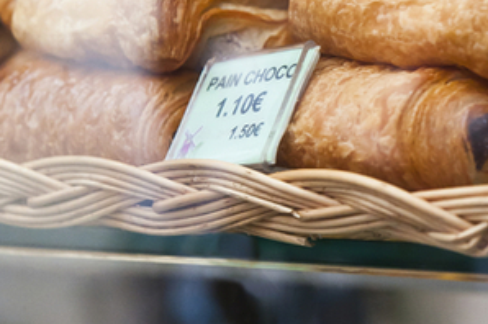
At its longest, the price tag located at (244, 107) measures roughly 66 millimeters.
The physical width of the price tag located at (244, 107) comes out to 38 millimeters.
